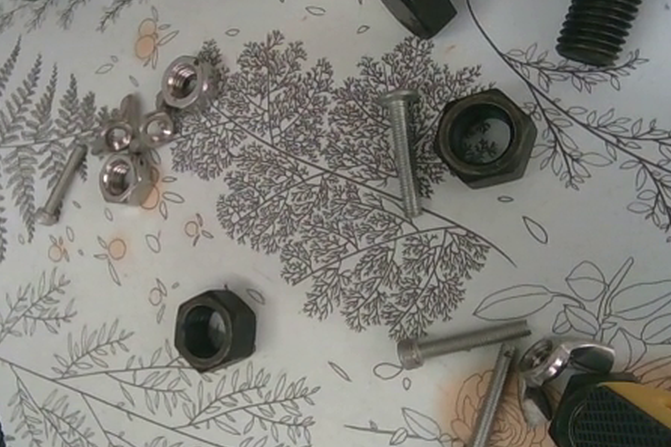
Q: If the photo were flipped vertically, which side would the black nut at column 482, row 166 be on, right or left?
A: Right.
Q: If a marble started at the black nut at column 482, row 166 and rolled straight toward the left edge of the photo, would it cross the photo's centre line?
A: Yes.
